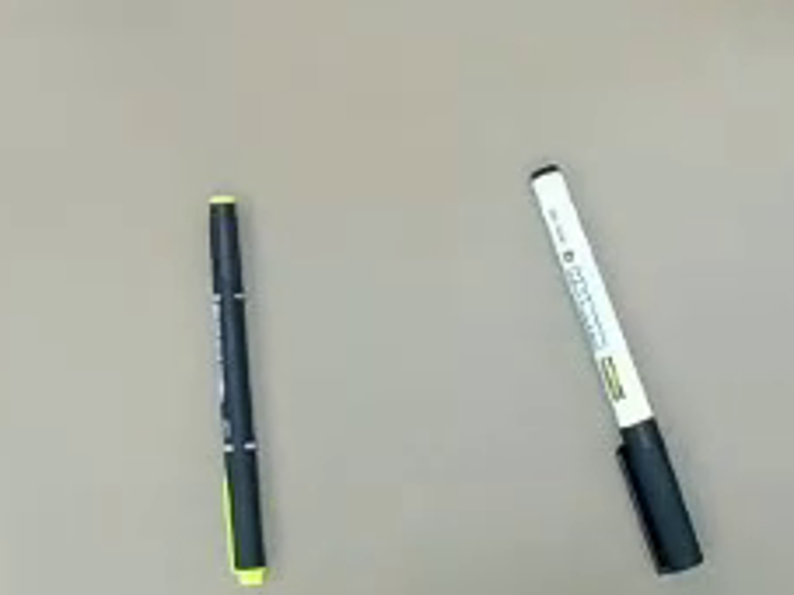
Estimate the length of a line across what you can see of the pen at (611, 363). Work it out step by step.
Actual span ≈ 13.7 cm
Edge pixels: (546, 166), (680, 568)
Apparent span = √((680 - 546)² + (568 - 166)²) = 424 px
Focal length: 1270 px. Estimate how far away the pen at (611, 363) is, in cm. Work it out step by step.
Depth = focal length · actual span / apparent span = 1270 · 13.7 / 424 = 41.0 cm
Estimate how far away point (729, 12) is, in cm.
39.8
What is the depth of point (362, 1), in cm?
42.2
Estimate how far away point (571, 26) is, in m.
0.408
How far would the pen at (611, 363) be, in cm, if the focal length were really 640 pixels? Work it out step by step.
Depth = focal length · actual span / apparent span = 640 · 13.7 / 424 = 20.7 cm
